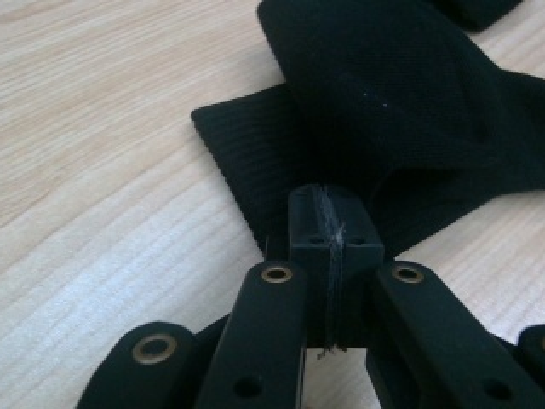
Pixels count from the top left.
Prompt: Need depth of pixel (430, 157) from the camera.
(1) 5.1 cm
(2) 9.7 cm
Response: (2) 9.7 cm

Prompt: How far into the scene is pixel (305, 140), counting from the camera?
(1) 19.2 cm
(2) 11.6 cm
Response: (2) 11.6 cm

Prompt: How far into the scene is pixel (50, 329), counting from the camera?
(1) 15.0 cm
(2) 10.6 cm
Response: (2) 10.6 cm

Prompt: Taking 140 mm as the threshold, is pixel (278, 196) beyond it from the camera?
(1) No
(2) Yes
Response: (1) No

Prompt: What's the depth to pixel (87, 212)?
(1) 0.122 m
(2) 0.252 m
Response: (1) 0.122 m

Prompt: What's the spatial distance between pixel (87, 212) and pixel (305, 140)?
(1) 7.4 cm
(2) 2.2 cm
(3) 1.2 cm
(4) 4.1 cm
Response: (1) 7.4 cm

